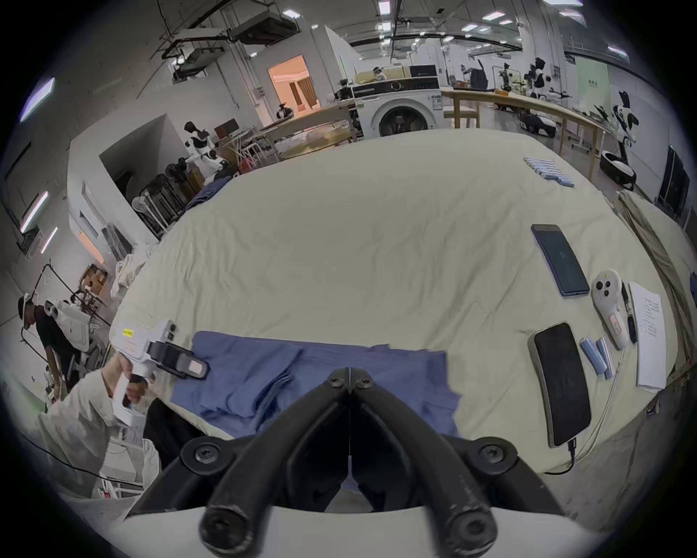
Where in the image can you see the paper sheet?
(650, 337)

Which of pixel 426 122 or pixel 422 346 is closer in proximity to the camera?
pixel 422 346

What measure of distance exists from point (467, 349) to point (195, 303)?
0.579m

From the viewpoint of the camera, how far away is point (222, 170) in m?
3.001

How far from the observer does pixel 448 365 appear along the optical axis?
228mm

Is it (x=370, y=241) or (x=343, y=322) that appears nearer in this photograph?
(x=343, y=322)

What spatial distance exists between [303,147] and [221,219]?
4.490 feet

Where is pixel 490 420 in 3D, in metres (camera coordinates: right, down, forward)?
(0.169, 0.167, 0.168)

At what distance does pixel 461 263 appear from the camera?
12.10 inches

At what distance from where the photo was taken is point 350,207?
1.591ft

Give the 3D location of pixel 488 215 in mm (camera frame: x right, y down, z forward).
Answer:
(291, -131, 351)

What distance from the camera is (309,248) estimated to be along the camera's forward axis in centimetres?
43.2

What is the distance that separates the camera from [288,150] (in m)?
1.764

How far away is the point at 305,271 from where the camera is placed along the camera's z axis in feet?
1.292

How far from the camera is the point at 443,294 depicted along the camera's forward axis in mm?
288

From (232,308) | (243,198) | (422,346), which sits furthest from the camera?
(243,198)

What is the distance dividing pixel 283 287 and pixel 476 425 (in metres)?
0.381

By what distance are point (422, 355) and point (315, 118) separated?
5.573 ft
